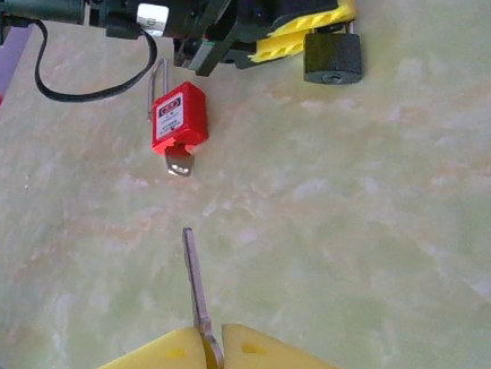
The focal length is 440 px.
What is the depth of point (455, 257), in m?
0.190
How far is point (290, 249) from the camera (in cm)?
24.6
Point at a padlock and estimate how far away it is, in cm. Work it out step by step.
Position in the image: (177, 114)
Endpoints: (149, 119), (206, 115)
Size in pixels = sqrt((206 - 149)**2 + (119 - 115)**2) = 57 px
Physical size ~ 4.5 cm
Distance = focal length * physical size / size in pixels = 440 * 4.5 / 57 = 34.7 cm
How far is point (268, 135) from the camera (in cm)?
28.5
